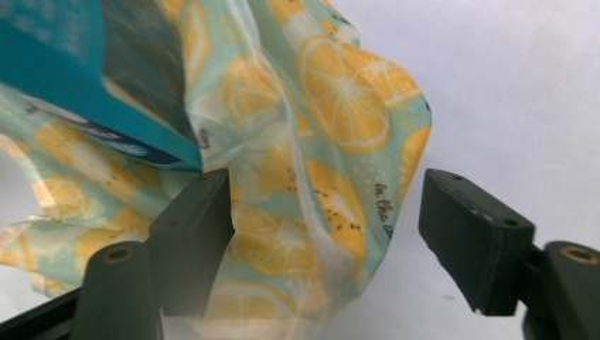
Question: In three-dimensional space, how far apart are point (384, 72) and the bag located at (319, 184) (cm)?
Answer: 6.9

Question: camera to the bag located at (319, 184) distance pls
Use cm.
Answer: 9.9

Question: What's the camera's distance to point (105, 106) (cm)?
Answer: 8.7

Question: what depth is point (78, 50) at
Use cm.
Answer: 8.0

